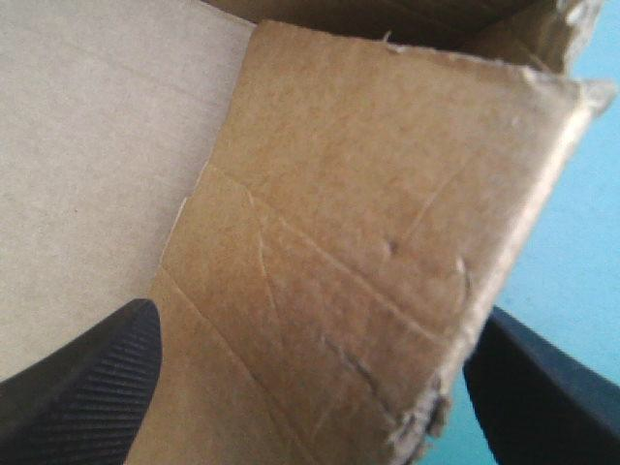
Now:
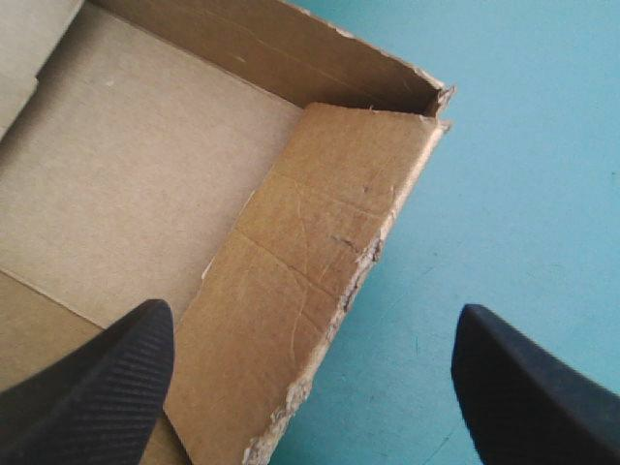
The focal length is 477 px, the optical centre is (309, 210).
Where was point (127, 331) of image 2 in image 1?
on the gripper
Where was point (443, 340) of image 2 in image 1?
hidden
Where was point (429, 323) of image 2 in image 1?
hidden
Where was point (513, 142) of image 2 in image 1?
[592, 42]
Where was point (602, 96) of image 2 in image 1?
out of view
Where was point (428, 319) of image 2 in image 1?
hidden
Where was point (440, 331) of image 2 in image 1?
hidden
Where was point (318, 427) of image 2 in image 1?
out of view
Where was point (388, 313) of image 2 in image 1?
hidden
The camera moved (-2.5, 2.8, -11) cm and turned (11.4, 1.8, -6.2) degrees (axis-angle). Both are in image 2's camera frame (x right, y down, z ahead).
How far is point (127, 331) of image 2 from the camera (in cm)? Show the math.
In image 1: it moves with the camera, so can't triangulate
Estimated depth ≈ 9.8 cm
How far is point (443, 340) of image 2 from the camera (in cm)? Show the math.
In image 1: hidden, so can't triangulate
Estimated depth ≈ 28.4 cm
